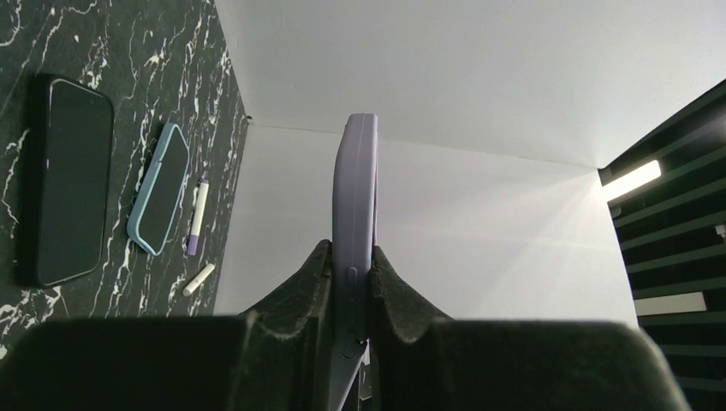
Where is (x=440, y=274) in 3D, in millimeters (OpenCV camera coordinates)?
(196, 152, 861)

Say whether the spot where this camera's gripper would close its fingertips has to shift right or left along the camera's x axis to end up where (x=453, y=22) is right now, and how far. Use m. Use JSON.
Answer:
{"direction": "right", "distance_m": 0.166}

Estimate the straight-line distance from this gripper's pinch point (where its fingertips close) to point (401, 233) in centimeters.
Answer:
74.6

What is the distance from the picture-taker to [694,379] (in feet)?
7.18

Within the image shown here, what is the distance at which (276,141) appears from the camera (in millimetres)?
943

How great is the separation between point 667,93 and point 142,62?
92.3 cm

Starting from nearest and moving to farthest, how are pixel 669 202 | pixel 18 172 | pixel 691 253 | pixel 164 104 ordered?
1. pixel 18 172
2. pixel 164 104
3. pixel 691 253
4. pixel 669 202

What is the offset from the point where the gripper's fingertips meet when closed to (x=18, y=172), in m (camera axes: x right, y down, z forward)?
(-0.218, -0.041, 0.089)

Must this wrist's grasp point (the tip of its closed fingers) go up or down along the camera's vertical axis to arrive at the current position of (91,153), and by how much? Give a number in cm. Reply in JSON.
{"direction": "up", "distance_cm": 6.2}

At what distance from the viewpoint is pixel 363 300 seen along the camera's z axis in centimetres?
11.5

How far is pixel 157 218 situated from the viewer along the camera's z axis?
427 mm

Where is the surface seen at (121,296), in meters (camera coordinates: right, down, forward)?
(-0.245, 0.091, 0.382)

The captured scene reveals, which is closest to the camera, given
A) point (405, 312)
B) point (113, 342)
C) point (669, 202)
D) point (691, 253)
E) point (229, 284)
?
point (113, 342)

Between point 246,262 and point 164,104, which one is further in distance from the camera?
point 246,262

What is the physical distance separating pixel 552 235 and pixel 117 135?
92.6 centimetres

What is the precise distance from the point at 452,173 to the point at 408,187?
0.411 feet

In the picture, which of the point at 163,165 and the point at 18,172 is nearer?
the point at 18,172

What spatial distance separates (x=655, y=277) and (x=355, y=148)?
318.7 centimetres

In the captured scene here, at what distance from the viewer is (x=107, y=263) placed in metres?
0.35

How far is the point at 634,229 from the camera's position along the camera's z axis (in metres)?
2.68

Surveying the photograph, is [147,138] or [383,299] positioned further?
[147,138]

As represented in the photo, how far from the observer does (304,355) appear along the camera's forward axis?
5.9cm

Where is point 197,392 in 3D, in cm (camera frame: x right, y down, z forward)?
(-1.3, 1.5, 3.0)

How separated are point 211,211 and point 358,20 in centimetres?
42.5

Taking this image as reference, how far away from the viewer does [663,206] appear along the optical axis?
2.50 meters

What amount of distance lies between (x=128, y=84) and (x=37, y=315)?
0.22 meters

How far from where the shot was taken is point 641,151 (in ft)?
8.64
